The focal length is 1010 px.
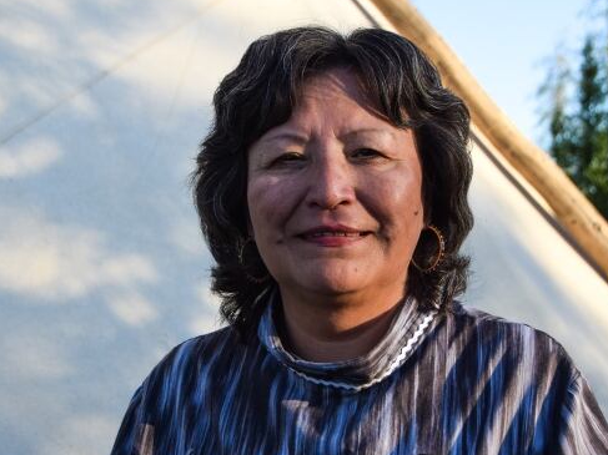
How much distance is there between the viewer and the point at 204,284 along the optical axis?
3.06 meters

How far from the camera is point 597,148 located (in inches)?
352

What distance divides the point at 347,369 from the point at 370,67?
1.65 feet

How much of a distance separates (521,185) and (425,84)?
1781 millimetres

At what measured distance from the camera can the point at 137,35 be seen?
3.25 metres

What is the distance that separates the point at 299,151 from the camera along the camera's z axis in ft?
5.55

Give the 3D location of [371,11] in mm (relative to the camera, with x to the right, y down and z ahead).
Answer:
(231, -741, 3477)

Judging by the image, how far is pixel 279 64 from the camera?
5.65ft

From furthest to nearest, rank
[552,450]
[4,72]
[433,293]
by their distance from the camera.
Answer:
[4,72] > [433,293] > [552,450]

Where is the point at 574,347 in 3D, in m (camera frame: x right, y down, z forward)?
(0.85, 0.38, 3.20)

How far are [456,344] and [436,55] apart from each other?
1861mm

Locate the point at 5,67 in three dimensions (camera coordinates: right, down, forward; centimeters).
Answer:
(-91, -49, 306)

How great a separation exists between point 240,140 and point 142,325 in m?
1.26

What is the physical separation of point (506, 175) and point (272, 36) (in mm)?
1796

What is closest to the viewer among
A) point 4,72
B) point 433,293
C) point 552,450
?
point 552,450

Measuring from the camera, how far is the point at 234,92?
1.77 metres

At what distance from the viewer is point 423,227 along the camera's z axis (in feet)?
6.08

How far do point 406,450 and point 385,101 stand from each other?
57cm

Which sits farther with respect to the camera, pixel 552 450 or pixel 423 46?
pixel 423 46

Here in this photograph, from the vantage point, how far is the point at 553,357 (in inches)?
62.8

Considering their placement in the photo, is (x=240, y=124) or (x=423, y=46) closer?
(x=240, y=124)

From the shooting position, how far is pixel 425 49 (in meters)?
3.39

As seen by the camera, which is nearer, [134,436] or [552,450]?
[552,450]
